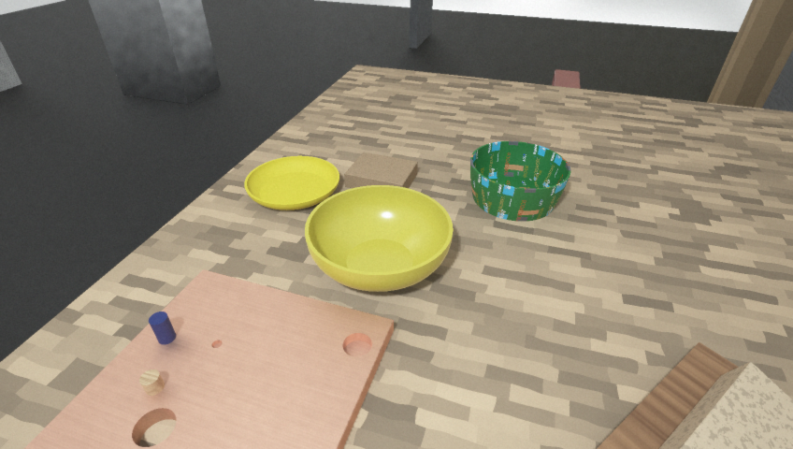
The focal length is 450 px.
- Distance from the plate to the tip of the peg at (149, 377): 12 millimeters
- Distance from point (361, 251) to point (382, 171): 127 millimeters
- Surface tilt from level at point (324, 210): 82 deg
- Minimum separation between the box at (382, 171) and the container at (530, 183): 68 millimeters
